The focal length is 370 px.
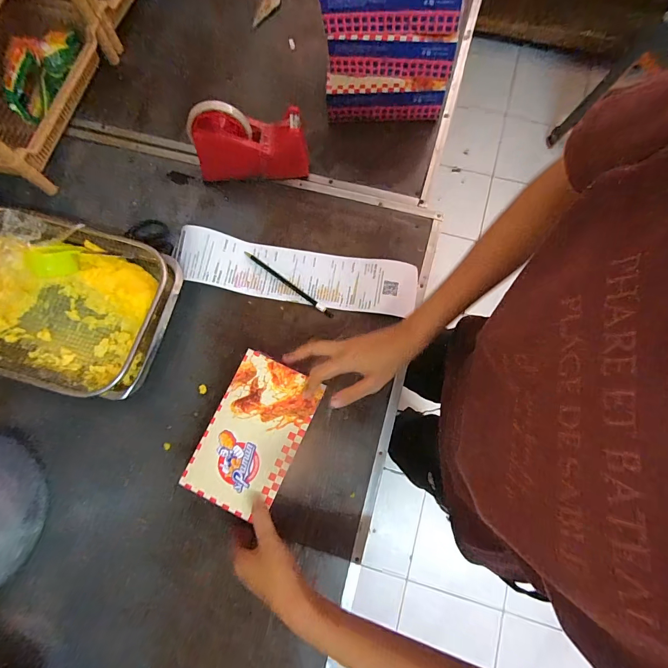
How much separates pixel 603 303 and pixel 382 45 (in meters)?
0.48

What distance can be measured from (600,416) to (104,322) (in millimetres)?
580

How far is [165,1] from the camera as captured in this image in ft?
2.27

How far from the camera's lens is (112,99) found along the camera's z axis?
685mm

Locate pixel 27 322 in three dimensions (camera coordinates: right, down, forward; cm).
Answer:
(-44.0, -1.7, 52.8)

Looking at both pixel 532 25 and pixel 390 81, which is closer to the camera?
pixel 390 81

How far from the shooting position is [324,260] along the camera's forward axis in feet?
1.75

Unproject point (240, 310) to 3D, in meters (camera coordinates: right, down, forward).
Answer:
(-0.134, -0.034, 0.530)

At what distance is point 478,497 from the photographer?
0.933ft

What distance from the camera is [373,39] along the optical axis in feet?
1.62

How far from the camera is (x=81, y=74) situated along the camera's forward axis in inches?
23.35

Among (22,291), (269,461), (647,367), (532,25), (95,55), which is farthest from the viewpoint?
(532,25)

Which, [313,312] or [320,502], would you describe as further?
[313,312]

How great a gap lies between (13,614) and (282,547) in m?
0.36

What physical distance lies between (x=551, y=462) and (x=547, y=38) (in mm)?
1980

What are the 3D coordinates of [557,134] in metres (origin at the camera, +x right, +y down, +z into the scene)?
(0.844, -0.752, 1.389)

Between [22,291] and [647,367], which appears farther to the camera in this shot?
[22,291]

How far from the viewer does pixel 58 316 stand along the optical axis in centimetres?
53.2

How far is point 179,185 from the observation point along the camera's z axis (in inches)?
22.66

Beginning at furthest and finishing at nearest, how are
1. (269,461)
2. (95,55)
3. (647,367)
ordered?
(95,55)
(269,461)
(647,367)

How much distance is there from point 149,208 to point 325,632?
1.943 ft

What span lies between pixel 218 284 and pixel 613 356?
45.6 centimetres

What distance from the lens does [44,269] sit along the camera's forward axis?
46.5 cm
